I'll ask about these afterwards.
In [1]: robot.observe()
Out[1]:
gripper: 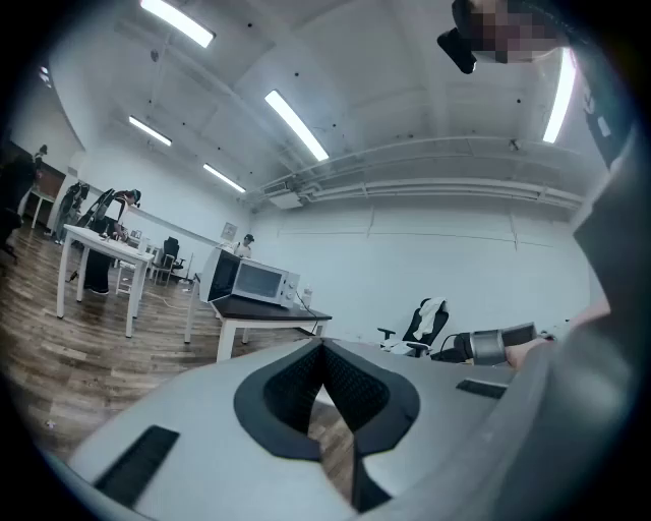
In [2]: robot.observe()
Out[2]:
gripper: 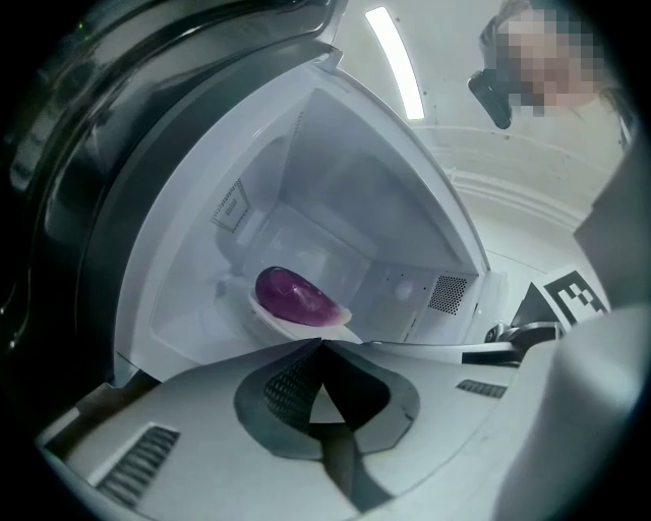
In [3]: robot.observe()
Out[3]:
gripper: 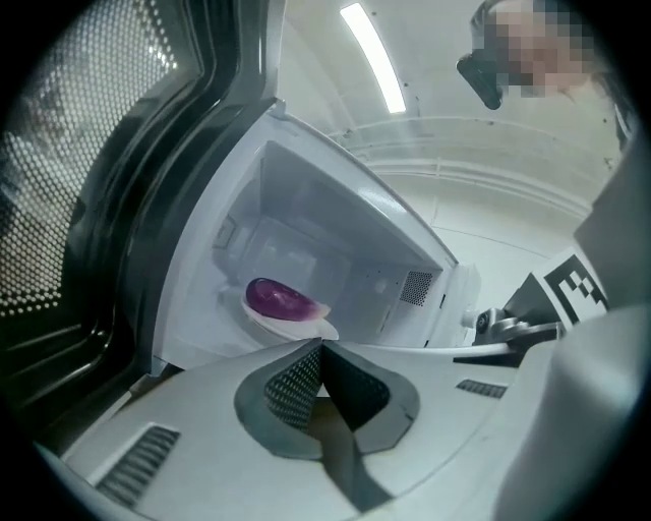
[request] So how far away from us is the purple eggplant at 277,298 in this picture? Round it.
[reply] Roughly 0.2 m.
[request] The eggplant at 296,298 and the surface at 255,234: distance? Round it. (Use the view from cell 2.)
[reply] Roughly 0.2 m.
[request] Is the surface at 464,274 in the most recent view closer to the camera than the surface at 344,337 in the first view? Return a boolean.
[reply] True
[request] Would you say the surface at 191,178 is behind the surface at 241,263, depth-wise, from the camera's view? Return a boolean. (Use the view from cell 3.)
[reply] False
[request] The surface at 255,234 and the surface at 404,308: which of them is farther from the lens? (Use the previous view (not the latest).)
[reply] The surface at 255,234.
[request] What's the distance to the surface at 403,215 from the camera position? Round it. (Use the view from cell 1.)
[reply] Roughly 2.5 m.
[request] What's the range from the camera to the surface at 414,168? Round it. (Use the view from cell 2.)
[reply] Roughly 0.1 m.
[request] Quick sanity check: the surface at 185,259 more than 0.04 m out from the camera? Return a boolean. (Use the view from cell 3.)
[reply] True
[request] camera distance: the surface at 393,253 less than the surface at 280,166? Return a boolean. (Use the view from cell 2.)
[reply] False
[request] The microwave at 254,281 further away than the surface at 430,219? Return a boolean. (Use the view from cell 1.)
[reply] False
